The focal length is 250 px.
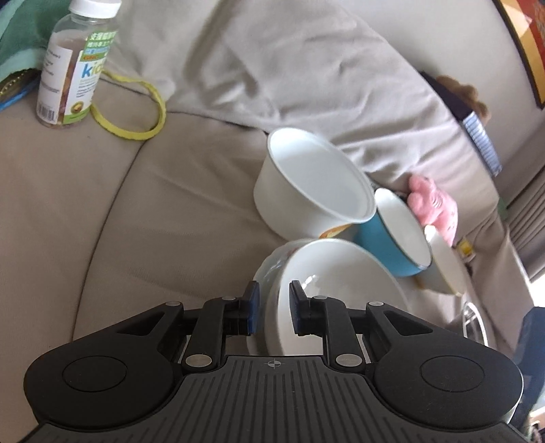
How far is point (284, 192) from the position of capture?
24.1cm

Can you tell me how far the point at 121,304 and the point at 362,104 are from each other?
501mm

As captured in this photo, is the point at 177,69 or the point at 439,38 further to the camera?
the point at 439,38

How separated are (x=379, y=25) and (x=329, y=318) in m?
0.756

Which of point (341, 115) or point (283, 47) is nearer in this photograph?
point (283, 47)

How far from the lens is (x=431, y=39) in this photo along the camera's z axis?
498mm

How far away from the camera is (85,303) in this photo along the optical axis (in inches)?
6.14

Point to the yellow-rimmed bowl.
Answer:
(446, 269)

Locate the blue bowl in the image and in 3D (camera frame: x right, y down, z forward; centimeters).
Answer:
(392, 245), at (14.8, 2.4, 29.1)

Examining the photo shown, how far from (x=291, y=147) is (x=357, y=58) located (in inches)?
10.17

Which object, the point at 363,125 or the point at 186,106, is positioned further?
the point at 363,125

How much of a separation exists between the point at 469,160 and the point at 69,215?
884 millimetres

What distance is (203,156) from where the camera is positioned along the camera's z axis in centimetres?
31.9

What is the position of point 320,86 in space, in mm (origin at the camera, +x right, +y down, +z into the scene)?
(85, -255, 410)

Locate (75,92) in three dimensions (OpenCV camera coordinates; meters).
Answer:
(-0.218, -0.147, 0.188)

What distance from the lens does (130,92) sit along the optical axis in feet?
1.065

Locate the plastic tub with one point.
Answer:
[307,184]

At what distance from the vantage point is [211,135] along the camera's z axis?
0.355 m

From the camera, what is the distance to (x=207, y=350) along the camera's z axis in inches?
2.60

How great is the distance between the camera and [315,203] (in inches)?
8.94
